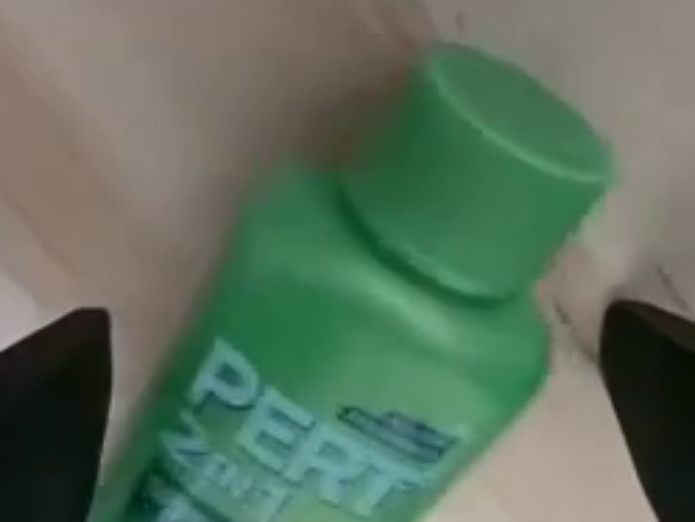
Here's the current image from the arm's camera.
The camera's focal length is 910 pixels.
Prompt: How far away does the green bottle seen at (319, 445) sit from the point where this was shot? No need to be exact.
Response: 89mm.

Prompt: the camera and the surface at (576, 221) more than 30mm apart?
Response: Yes.

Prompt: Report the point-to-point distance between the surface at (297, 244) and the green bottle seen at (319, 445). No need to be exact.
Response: 20mm.

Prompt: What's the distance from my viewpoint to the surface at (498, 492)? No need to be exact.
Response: 114mm.

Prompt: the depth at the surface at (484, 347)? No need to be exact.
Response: 86mm.

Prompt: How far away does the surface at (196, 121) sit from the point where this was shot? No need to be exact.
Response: 98mm.

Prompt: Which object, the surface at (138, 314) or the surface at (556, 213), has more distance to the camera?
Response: The surface at (138, 314).

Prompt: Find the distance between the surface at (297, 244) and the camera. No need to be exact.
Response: 85mm.

